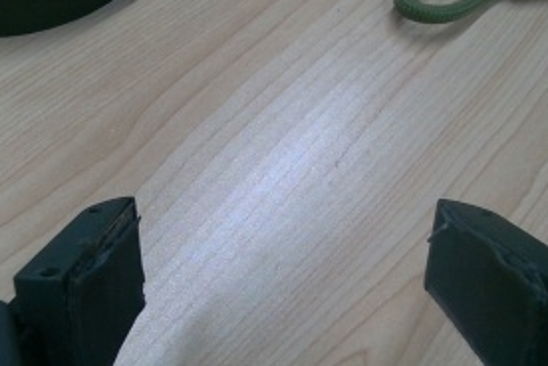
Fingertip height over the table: 51 millimeters
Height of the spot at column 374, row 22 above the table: 0 millimeters
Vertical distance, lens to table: 150 millimeters
